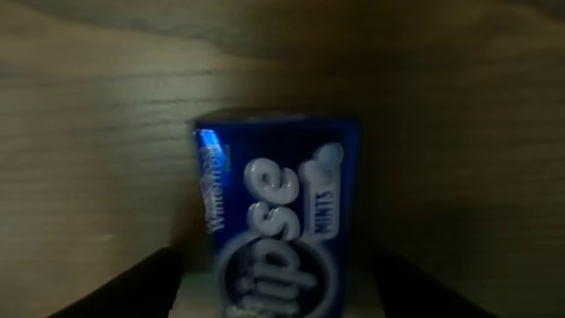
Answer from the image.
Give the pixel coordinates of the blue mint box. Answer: x=278, y=220
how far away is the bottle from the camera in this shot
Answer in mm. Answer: no bottle visible
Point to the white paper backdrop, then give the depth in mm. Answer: not in view
